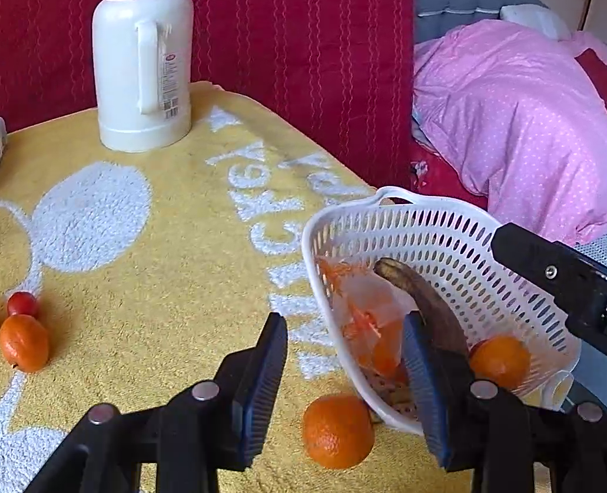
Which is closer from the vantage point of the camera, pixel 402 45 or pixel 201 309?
pixel 201 309

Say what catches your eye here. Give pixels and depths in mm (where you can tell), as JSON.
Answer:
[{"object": "tabletop", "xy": [124, 264], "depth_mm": 272}, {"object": "bed", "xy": [524, 123], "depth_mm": 860}, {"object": "little red fruit", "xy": [21, 305]}, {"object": "white thermos", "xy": [142, 46], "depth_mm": 286}]

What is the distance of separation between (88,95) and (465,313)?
813mm

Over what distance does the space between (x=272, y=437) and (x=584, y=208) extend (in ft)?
3.414

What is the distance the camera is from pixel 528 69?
0.956 metres

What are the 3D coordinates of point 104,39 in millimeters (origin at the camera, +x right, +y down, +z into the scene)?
(-222, -215, 300)

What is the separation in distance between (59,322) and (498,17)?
2079 mm

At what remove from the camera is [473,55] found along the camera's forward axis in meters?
1.144

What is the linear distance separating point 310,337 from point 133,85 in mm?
314

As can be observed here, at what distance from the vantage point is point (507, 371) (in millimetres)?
184

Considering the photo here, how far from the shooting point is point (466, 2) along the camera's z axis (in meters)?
1.269

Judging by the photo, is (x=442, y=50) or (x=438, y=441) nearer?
(x=438, y=441)

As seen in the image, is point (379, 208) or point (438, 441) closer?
point (438, 441)

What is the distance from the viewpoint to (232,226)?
1.046 feet

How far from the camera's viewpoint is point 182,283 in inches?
10.54

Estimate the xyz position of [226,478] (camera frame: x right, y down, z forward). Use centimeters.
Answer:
(-4.7, 13.1, 17.2)

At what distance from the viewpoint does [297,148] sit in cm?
44.6

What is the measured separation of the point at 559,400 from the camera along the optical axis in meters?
0.217
